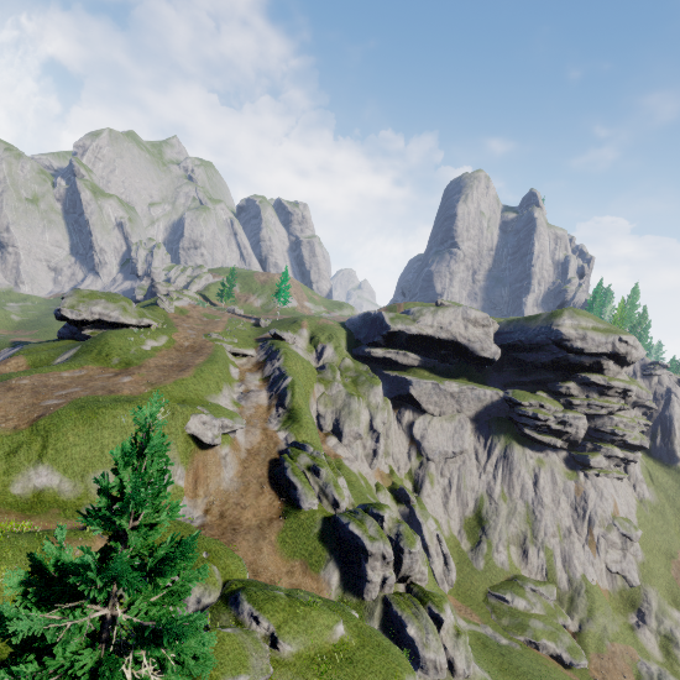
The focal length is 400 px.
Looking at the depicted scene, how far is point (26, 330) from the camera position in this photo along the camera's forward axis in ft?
243

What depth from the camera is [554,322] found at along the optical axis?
2656 inches

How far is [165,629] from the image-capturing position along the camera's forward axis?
7927 mm

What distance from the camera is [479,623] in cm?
4679

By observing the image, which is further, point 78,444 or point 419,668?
point 78,444

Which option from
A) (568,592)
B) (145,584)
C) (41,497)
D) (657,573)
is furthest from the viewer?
(657,573)

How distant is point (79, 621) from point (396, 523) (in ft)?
91.3

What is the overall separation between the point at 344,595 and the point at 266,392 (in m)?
26.3

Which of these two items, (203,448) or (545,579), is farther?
(545,579)

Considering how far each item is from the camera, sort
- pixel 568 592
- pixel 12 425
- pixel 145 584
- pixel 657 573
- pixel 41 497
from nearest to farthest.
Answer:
pixel 145 584 → pixel 41 497 → pixel 12 425 → pixel 568 592 → pixel 657 573

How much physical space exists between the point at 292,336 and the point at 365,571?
133ft

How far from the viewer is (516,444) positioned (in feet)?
215

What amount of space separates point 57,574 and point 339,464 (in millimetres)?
43523

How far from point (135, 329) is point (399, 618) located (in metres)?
44.4

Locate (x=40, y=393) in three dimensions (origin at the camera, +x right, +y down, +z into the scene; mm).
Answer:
(-26624, 4850, 33384)

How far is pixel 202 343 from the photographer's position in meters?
55.1

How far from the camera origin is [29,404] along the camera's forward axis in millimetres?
31466

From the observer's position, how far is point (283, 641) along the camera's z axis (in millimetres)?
16930

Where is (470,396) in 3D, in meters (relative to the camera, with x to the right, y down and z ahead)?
(21.40, 9.56, 66.38)

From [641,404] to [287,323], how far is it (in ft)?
223

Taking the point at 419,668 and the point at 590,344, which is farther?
the point at 590,344

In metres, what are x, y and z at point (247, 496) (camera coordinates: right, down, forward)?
(-8.34, 14.18, 34.49)

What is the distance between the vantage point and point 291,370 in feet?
179
